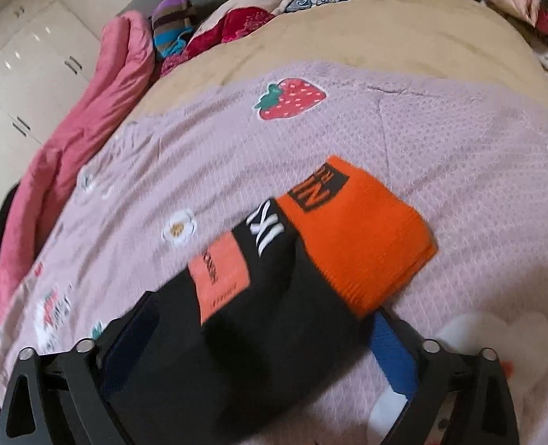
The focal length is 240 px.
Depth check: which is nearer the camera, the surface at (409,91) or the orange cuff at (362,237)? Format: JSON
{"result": "orange cuff at (362,237)"}
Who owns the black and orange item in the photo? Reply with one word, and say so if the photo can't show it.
Unknown
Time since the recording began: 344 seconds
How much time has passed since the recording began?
344 seconds
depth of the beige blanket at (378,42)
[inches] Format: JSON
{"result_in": 8.2}
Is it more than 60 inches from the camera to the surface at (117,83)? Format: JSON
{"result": false}
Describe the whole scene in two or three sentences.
A folded black item with orange parts and white lettering lies on a pale purple surface decorated with strawberries and other small prints. Dark gripper fingers reach in from the bottom edge. Pink, beige and multicoloured patterned fabrics lie further back.
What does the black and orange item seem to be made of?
Soft knitted fabric
